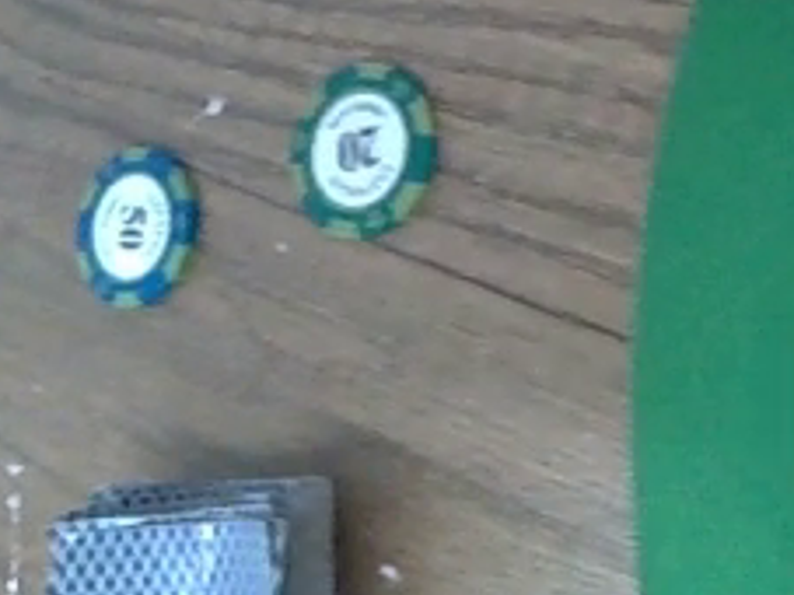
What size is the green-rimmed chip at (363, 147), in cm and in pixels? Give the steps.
Actual span ≈ 3.9 cm
Opposite edges: (363, 64), (363, 236)
Apparent span = 236 − 64 = 172 px
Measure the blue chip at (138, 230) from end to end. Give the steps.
Actual span ≈ 3.9 cm
Opposite edges: (138, 148), (138, 306)
Apparent span = 306 − 148 = 158 px
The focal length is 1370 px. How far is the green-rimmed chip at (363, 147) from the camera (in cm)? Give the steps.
Depth = focal length × actual span ÷ apparent span = 1370 × 3.9 ÷ 172 = 31.1 cm
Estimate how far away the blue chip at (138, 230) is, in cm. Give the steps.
Depth = focal length × actual span ÷ apparent span = 1370 × 3.9 ÷ 158 = 33.8 cm
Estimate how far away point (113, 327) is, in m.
0.34
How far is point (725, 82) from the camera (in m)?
0.26
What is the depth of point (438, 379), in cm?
28.9
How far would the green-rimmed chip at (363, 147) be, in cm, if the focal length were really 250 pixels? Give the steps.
Depth = focal length × actual span ÷ apparent span = 250 × 3.9 ÷ 172 = 5.7 cm
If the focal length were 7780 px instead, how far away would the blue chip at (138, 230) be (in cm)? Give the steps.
Depth = focal length × actual span ÷ apparent span = 7780 × 3.9 ÷ 158 = 192.0 cm
